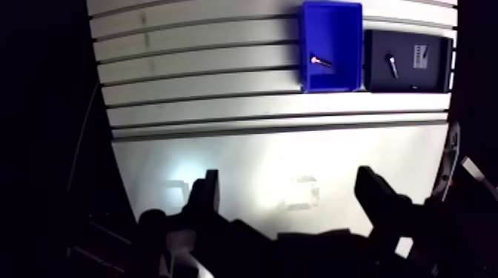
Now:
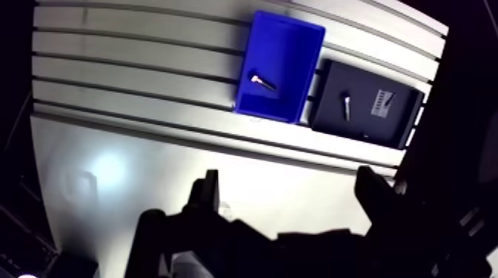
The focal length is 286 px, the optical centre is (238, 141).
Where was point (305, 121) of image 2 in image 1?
[363, 87]
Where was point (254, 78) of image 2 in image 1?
[313, 60]
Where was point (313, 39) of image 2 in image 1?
[353, 15]
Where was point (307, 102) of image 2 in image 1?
[362, 70]
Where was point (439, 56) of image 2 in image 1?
[455, 3]
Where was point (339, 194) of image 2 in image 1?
[405, 146]
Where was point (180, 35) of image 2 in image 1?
[239, 38]
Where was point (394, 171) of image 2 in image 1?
[446, 114]
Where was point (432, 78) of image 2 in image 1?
[455, 24]
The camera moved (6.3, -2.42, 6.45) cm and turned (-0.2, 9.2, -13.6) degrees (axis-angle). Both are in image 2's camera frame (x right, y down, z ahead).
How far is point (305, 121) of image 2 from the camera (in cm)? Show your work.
In image 1: (363, 87)
Lens distortion: too large to triangulate
Depth by eye ≈ 50.7 cm
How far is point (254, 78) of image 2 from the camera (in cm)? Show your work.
In image 1: (313, 60)
Lens distortion: too large to triangulate
Depth by eye ≈ 45.4 cm
